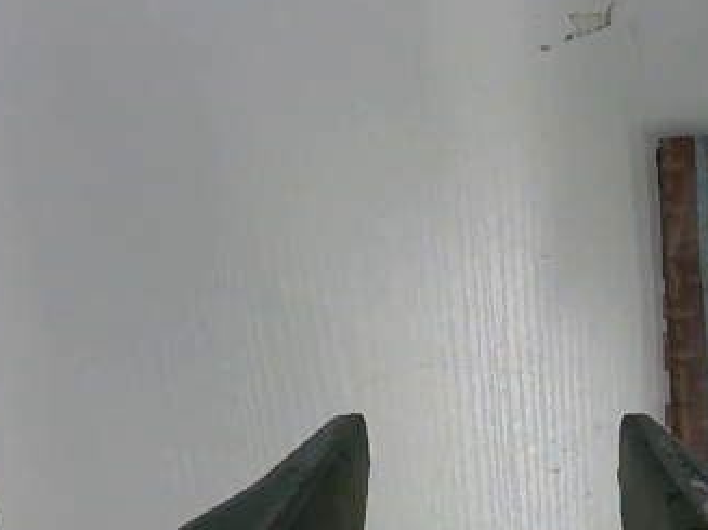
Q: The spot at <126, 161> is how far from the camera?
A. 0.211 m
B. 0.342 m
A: B.
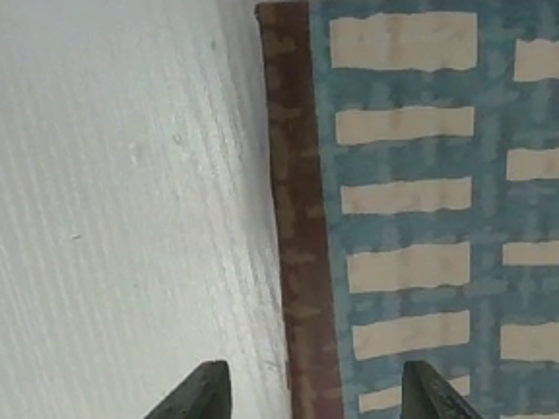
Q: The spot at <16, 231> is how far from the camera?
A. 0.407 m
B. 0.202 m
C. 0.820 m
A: B.
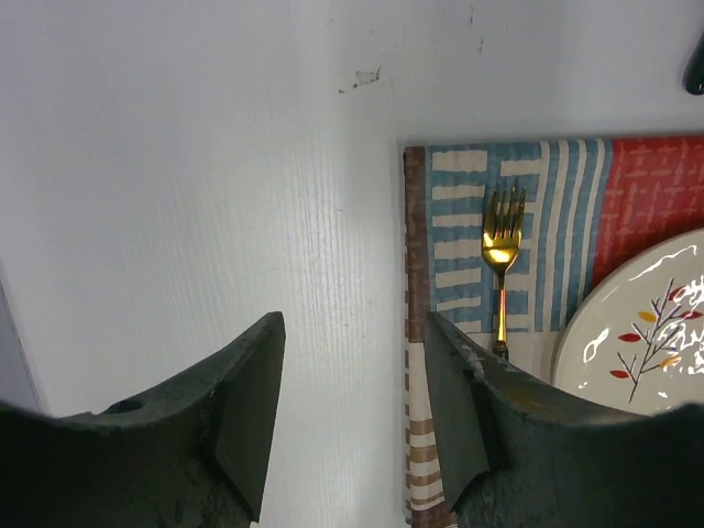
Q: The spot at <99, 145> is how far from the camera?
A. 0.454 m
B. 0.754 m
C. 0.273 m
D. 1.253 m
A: C.
